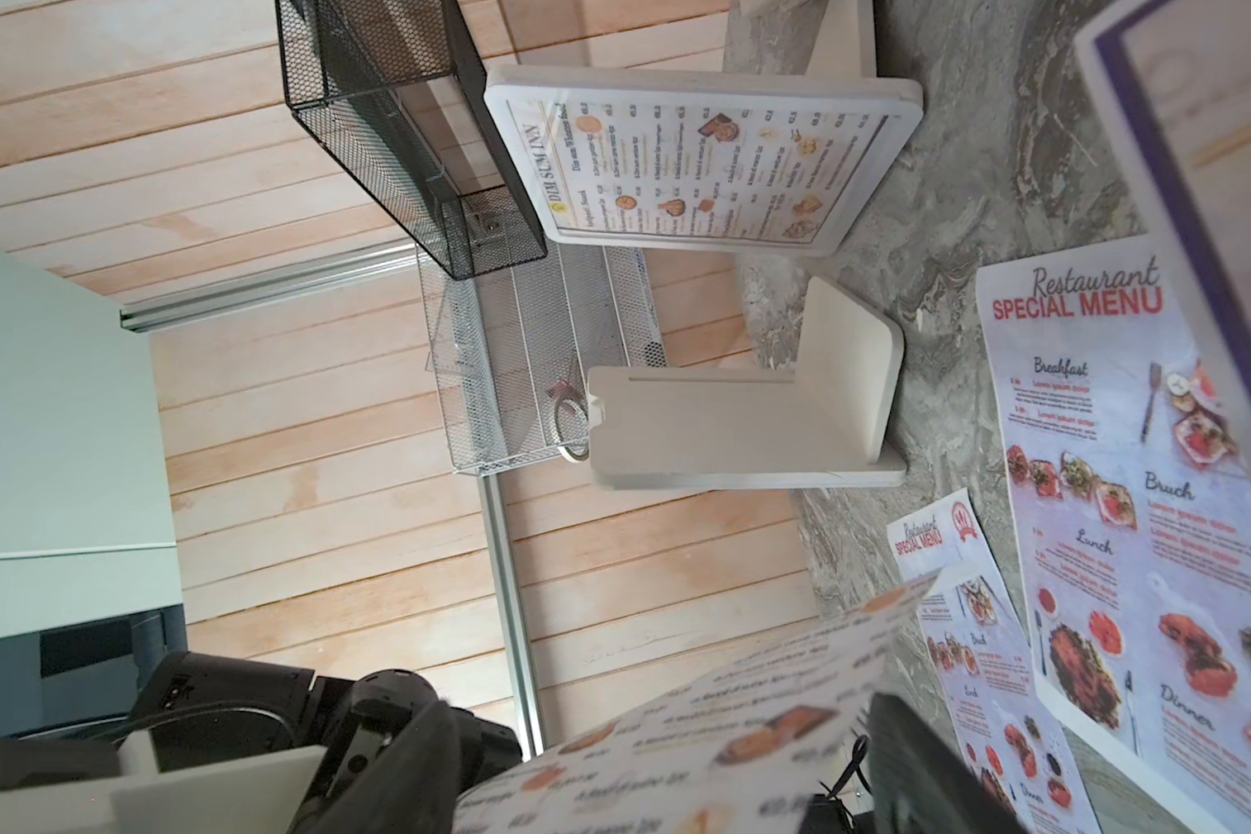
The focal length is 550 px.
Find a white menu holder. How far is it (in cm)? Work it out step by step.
Position in the image: (702, 431)
Edge pixels: (587, 386), (895, 381)
Span in the image = √((895 - 587)² + (386 - 381)²) = 308 px
True span ≈ 24.2 cm
Distance = focal length · true span / span in the image = 550 · 24.2 / 308 = 43.2 cm
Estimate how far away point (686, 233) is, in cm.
40.6
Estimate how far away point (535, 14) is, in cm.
57.5
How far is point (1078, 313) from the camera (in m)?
0.210
